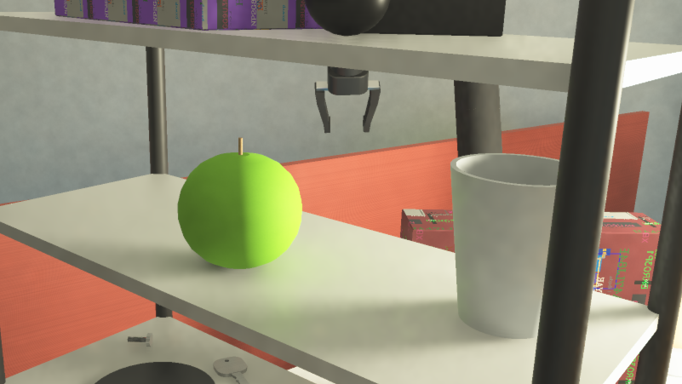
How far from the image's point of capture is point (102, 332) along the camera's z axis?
1.012 m

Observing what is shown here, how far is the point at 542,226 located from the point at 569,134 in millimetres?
111

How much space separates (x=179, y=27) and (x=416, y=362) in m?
0.209

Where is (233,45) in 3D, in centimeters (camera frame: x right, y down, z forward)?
(-5.0, -6.8, 32.5)

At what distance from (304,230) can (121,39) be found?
196mm

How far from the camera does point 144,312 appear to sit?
104.8 cm

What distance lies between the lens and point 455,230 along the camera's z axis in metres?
0.366

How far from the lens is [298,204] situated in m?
0.424

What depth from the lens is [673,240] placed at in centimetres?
38.1

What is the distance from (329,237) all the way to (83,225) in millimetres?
178

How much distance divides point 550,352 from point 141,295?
25.0cm

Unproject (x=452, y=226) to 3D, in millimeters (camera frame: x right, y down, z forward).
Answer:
(84, 26, 528)

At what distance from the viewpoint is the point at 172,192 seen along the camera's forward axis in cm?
59.0

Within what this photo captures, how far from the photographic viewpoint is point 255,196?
15.71 inches

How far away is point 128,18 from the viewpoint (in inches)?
15.74

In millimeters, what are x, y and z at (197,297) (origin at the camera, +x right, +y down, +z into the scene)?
(-80, 59, 390)

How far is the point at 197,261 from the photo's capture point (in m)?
0.442
